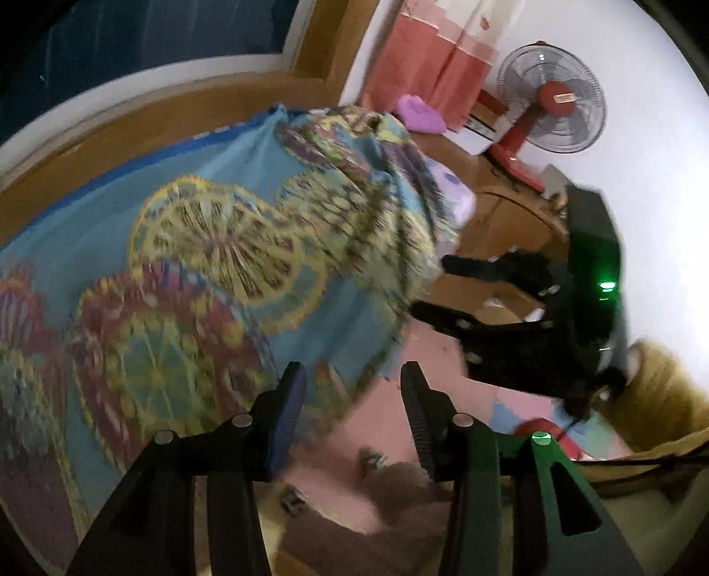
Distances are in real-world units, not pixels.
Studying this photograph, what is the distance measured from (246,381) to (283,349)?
0.037 m

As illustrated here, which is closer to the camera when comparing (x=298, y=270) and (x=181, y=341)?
(x=181, y=341)

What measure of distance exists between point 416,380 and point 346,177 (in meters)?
0.302

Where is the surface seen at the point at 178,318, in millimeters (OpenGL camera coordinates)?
(-134, -16, -177)

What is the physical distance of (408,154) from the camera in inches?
14.85

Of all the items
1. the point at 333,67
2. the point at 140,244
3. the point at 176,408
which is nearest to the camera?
the point at 176,408

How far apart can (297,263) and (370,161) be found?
0.705 ft

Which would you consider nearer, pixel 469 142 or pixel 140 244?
pixel 140 244

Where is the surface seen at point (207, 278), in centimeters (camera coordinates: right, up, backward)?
(-12.2, 1.5, -20.3)

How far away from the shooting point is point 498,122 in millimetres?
737

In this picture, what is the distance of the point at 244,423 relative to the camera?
0.240 ft

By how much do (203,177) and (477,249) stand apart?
2.505 feet

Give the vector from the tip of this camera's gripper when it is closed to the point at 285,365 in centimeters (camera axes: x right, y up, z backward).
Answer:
(-4.9, -1.5, -5.7)

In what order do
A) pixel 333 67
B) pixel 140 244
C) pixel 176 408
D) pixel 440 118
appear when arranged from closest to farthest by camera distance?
pixel 176 408 → pixel 140 244 → pixel 333 67 → pixel 440 118

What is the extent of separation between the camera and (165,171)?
0.825 ft

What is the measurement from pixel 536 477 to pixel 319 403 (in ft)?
0.497

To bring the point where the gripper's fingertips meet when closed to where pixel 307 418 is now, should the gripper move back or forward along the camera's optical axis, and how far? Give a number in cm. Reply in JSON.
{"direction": "forward", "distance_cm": 4.1}

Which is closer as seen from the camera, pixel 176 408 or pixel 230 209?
pixel 176 408

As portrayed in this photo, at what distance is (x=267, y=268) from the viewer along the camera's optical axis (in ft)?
0.746

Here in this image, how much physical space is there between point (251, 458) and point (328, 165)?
356 mm

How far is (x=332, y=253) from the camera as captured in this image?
0.258 meters

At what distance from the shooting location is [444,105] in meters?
0.577

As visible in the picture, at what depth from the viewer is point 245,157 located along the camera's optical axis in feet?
1.011

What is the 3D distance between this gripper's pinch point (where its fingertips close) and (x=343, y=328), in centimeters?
8.7

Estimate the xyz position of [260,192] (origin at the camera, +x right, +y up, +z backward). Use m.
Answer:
(-0.105, 0.118, -0.279)

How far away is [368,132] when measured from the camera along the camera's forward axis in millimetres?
374

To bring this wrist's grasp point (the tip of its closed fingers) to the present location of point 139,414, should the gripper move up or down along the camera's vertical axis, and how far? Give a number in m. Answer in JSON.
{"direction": "down", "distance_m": 0.045}
